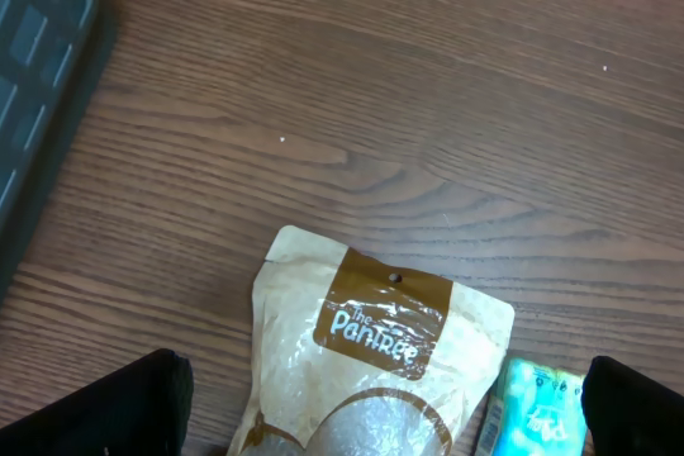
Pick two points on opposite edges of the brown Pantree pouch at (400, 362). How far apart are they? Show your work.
Physical size ≈ 14.1 cm
Edges: (253, 340), (496, 377)
Size in the image = √((496 − 253)² + (377 − 340)²) = 246 px
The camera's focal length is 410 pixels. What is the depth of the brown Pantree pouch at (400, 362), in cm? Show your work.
Depth = focal length × physical size / size in the image = 410 × 14.1 / 246 = 23.5 cm
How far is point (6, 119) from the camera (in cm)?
19.1
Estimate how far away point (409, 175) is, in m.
0.274
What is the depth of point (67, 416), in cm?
6.3
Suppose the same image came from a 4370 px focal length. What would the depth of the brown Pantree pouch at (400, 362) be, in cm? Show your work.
Depth = focal length × physical size / size in the image = 4370 × 14.1 / 246 = 250.5 cm
